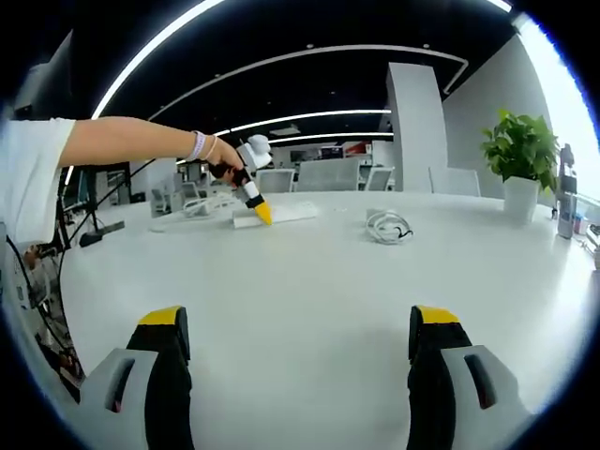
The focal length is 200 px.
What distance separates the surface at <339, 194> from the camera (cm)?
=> Approximately 93.3 cm.
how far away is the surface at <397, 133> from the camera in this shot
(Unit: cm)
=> Approximately 248.8 cm.
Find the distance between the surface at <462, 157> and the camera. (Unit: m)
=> Approximately 2.150 m.
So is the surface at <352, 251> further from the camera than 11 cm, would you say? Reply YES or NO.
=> YES.
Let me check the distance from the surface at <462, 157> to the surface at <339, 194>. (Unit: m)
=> Approximately 2.784 m.
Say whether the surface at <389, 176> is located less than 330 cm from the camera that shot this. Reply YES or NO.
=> YES.
